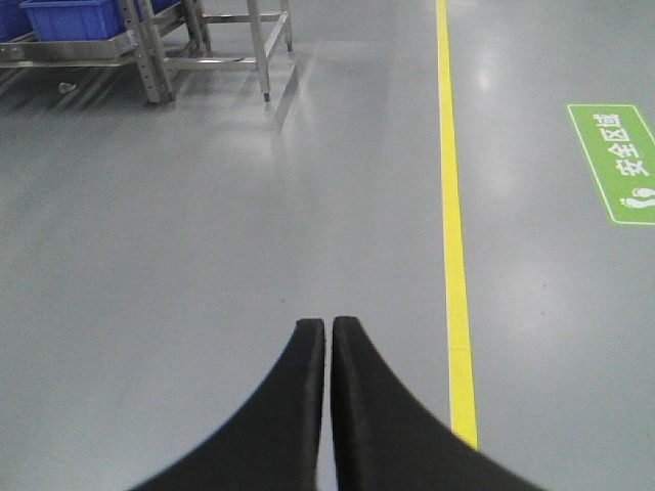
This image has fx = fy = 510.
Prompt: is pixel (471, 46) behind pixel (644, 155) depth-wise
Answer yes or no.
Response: Yes

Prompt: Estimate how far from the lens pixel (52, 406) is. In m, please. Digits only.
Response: 1.24

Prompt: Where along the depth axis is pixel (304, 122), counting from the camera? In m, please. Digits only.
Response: 2.19

